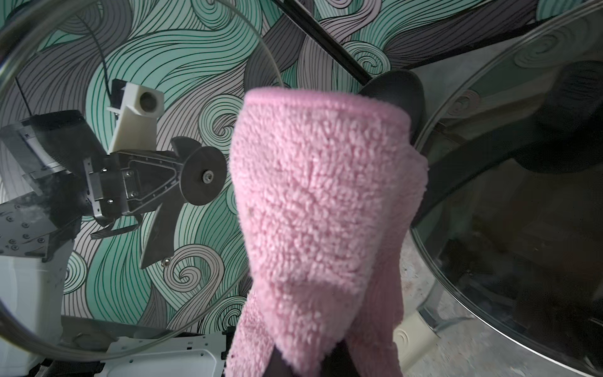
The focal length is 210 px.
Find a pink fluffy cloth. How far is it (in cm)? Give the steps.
Location: (329, 170)
Endpoints: (324, 356), (329, 92)
Size in pixels = √((329 - 324)² + (356 - 92)²) = 264 px
Actual size ≈ 7.1 cm
Distance from the camera = focal length × actual size / size in pixels = 210 × 7.1 / 264 = 5.6 cm
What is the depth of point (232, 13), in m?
0.582
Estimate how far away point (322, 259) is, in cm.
6.3
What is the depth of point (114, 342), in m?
0.389
